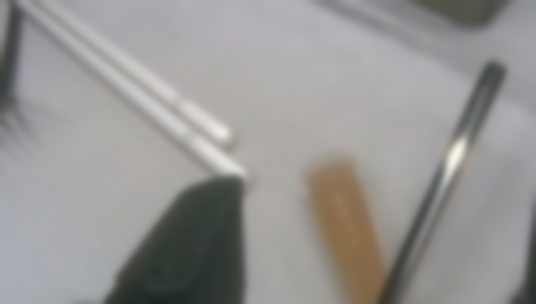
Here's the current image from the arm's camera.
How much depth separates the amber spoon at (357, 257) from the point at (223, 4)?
10.3 centimetres
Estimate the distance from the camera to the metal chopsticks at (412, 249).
19.0 centimetres
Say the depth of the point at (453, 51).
24.4 centimetres
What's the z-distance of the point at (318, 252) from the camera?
19.8 centimetres
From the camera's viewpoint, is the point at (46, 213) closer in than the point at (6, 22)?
yes
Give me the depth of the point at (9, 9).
32.1 centimetres
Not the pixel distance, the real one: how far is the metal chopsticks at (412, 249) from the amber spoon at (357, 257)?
1.9 centimetres
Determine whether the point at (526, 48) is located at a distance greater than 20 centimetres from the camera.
yes
